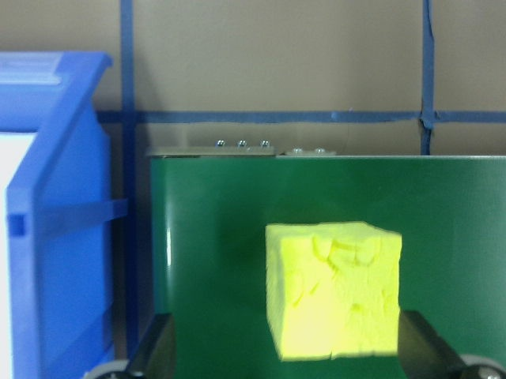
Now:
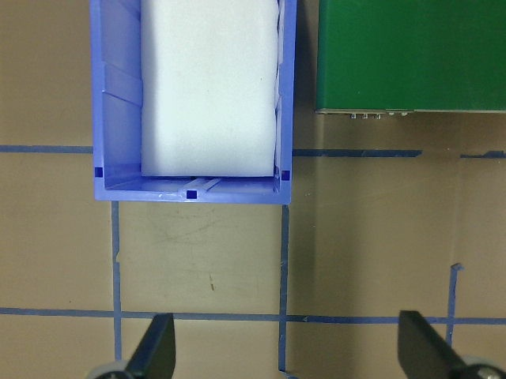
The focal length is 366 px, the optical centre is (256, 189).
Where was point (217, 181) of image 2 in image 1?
out of view
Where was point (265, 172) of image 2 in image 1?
out of view
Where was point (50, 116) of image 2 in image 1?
out of view
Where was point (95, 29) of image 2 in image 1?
out of view
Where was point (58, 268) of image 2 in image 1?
out of view
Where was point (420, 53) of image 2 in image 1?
hidden
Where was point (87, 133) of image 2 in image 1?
out of view
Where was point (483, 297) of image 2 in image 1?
out of view
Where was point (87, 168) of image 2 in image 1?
out of view
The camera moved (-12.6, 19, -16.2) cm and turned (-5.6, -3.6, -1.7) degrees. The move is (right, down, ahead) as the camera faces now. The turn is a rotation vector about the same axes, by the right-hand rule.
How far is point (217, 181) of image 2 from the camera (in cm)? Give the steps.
Match in image 1: out of view, so can't triangulate
Depth by eye ≈ 45.5 cm
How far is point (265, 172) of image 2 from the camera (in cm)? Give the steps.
Match in image 1: out of view, so can't triangulate
Depth by eye ≈ 47.5 cm
